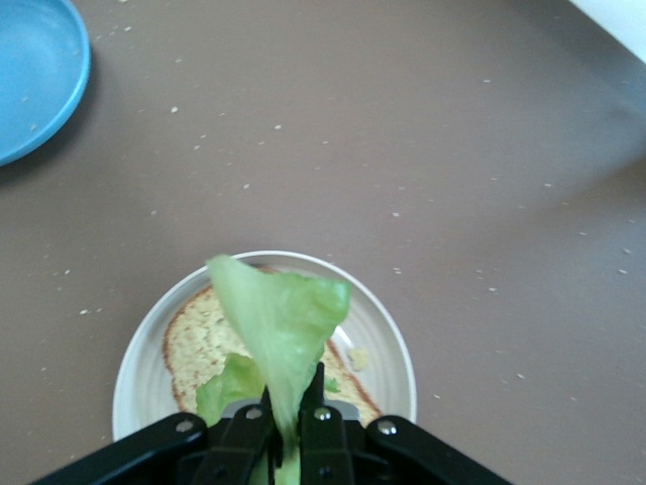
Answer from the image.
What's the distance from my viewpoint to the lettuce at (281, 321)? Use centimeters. ~14.7 centimeters.
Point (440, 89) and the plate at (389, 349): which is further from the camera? Point (440, 89).
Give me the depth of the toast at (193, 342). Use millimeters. ~267 millimeters.
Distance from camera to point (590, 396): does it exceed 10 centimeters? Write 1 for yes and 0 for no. 1
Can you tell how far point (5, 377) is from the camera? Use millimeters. ~278 millimeters.
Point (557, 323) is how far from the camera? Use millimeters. ~303 millimeters.
